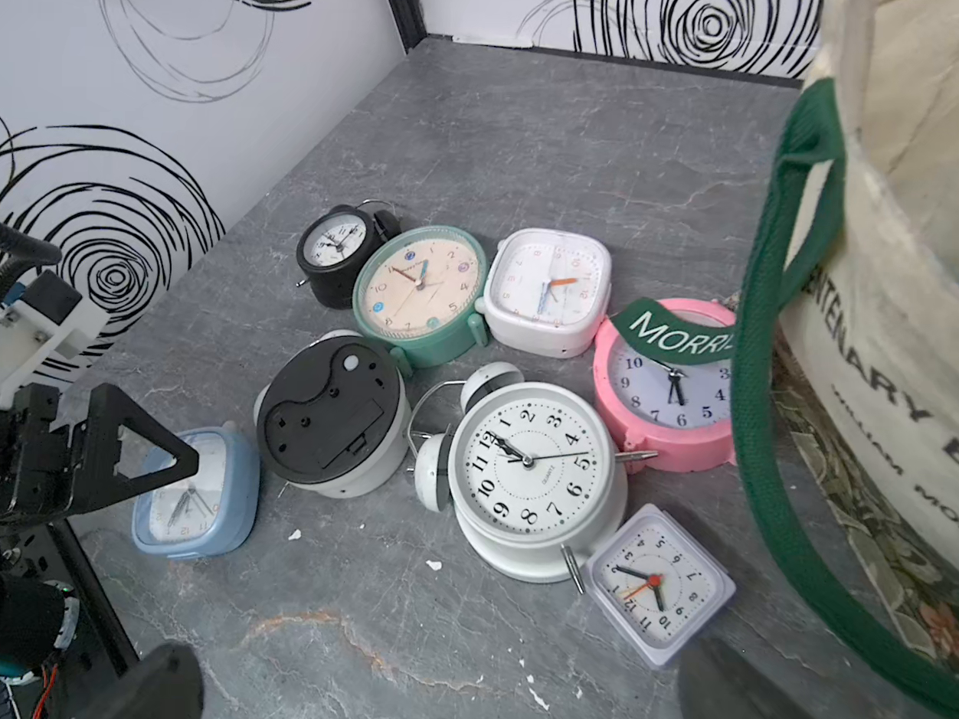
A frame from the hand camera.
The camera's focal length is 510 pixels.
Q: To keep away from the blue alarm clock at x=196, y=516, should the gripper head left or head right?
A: right
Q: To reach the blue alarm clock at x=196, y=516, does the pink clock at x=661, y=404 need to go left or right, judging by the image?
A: left
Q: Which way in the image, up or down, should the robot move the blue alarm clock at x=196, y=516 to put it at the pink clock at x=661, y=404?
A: up
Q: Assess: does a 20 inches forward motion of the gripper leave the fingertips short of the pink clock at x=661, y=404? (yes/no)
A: no
